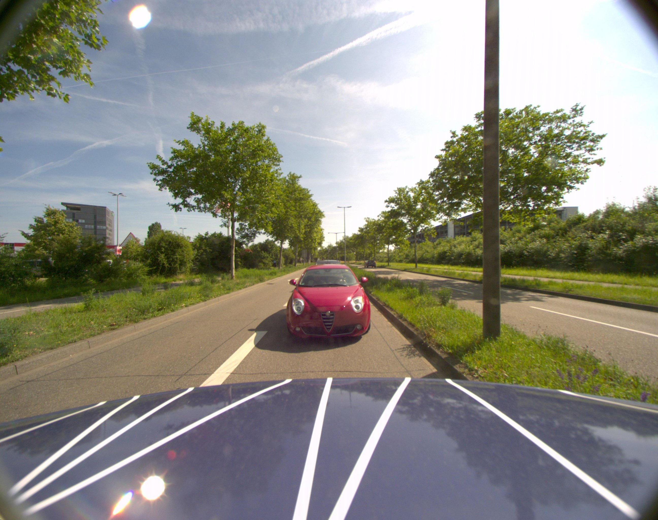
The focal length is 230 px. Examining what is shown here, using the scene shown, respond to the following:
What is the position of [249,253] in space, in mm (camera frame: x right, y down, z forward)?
(-13354, -1507, 37975)

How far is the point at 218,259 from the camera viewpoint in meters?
28.3

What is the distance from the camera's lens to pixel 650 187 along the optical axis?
2134 cm

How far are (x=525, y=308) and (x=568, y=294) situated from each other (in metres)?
3.49

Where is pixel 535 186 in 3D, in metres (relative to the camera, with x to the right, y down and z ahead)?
(10.60, -3.93, 11.97)

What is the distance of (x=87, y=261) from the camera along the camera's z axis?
13.2 metres

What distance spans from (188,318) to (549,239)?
118ft

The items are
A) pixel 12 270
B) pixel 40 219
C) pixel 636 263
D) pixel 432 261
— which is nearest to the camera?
pixel 12 270

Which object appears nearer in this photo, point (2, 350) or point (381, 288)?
point (2, 350)

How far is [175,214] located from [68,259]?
603 cm

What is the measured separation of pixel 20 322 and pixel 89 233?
9804mm

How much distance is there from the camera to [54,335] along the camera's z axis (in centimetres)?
490

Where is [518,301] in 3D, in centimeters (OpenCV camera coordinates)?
(750, 154, 919)

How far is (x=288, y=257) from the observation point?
2906 inches

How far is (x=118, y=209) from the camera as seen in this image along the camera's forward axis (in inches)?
1421

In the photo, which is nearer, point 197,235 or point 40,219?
point 40,219

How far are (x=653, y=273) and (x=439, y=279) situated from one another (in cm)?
1312

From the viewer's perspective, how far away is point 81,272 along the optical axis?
13.2 meters

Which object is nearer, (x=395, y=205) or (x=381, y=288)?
(x=381, y=288)

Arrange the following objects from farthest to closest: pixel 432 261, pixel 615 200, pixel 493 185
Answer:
pixel 432 261 → pixel 615 200 → pixel 493 185

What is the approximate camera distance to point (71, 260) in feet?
42.1

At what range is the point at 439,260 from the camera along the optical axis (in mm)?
47995

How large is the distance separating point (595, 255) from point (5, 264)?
36.9 meters
